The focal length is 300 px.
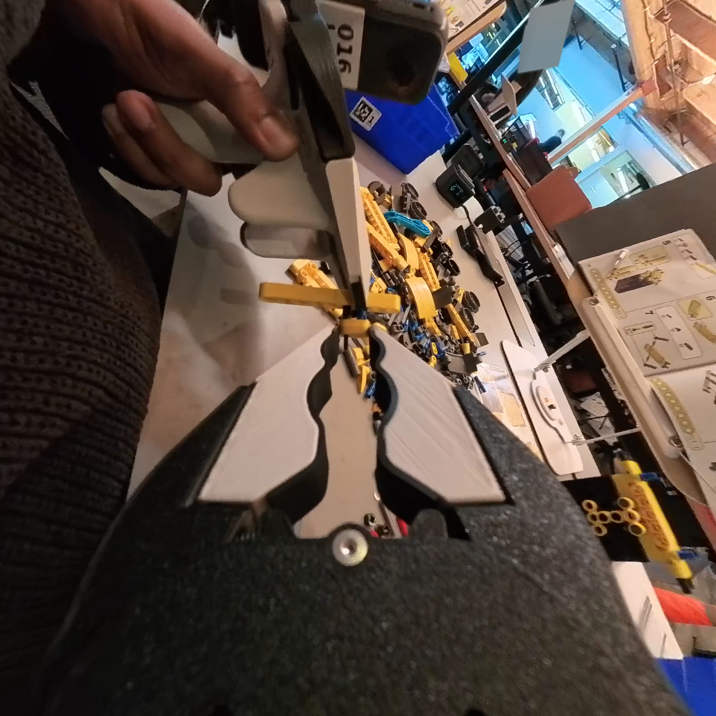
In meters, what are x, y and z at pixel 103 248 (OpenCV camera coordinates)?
(-0.113, -0.049, 0.133)

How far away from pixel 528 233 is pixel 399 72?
2.449 meters

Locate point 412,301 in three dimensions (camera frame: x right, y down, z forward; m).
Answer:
(0.064, -0.066, 0.349)

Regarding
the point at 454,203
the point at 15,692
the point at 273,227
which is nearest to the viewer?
the point at 15,692

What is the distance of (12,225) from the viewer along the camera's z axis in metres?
0.086

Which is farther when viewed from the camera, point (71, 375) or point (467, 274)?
point (467, 274)

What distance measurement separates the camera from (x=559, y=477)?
44.3 cm

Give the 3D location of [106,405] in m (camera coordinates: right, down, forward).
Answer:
(-0.091, 0.017, 0.109)

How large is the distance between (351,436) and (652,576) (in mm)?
2233

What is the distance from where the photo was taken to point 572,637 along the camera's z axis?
42mm

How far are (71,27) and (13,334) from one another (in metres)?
0.134

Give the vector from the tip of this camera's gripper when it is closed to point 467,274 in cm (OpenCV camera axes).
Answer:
(20.2, -13.9, 40.1)

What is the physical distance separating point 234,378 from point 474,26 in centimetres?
137.1

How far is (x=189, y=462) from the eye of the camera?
0.234 ft

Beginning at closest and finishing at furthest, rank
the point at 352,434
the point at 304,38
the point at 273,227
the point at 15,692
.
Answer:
1. the point at 15,692
2. the point at 304,38
3. the point at 273,227
4. the point at 352,434

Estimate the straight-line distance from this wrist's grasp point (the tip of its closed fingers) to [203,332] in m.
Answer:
0.093

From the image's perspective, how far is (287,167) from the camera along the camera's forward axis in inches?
5.52

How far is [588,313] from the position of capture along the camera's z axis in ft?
1.376

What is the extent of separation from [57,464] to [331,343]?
98 millimetres

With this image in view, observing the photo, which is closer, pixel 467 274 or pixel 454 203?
pixel 467 274

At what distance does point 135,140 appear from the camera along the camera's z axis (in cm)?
13.9

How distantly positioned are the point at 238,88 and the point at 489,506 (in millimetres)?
175

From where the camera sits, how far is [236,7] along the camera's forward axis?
0.517ft

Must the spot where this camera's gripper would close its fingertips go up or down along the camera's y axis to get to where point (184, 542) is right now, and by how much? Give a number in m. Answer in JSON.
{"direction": "down", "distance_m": 0.049}

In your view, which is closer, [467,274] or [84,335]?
[84,335]

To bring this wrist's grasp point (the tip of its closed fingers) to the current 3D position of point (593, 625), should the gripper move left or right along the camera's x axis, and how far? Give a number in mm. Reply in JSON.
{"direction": "right", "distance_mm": 36}

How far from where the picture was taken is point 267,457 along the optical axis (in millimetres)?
73
